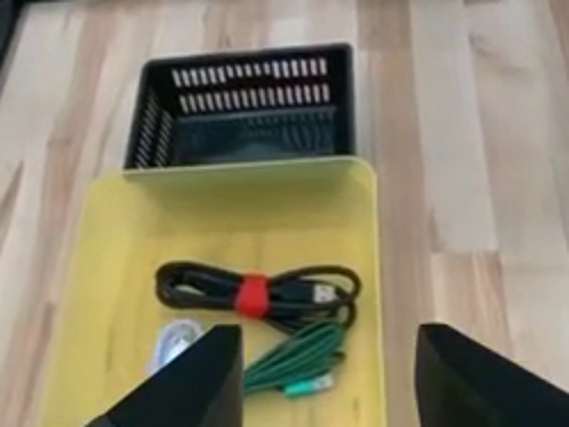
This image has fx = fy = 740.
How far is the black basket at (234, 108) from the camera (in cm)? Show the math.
Physical span ≈ 15.9 cm
Edges: (134, 115), (350, 98)
Apparent span = √((350 − 134)² + (115 − 98)²) = 217 px
Depth = focal length × physical span ÷ apparent span = 740 × 15.9 ÷ 217 = 54.2 cm
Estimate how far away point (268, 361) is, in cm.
44.5
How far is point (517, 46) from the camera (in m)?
0.575
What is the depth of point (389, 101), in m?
0.565
